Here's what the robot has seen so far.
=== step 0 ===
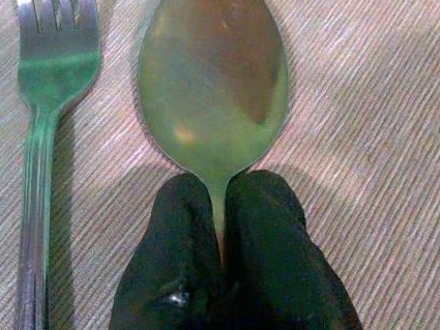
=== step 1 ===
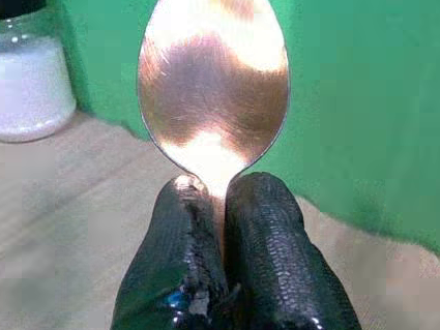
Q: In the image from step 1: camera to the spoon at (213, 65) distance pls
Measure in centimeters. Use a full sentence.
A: The camera sees the spoon at (213, 65) at a depth of 10.8cm.
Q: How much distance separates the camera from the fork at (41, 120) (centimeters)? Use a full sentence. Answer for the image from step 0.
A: In camera coordinates, the fork at (41, 120) has a depth of 10.8cm.
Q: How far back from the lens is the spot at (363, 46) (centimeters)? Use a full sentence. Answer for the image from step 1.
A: The spot at (363, 46) lies at roughly 23.7cm from the camera.
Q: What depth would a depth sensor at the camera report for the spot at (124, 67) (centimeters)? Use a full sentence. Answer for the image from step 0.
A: The spot at (124, 67) sits 12.2cm from the camera.
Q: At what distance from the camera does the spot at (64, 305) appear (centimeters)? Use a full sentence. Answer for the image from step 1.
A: The camera sees the spot at (64, 305) at a depth of 26.3cm.
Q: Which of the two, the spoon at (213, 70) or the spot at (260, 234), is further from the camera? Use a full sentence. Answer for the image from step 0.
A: Seen from the camera, of the spoon at (213, 70) and the spot at (260, 234) the further one is the spoon at (213, 70).
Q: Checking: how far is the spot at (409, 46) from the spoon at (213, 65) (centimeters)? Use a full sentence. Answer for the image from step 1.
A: Measured point to point, the spot at (409, 46) and the spoon at (213, 65) are 15.6cm apart.
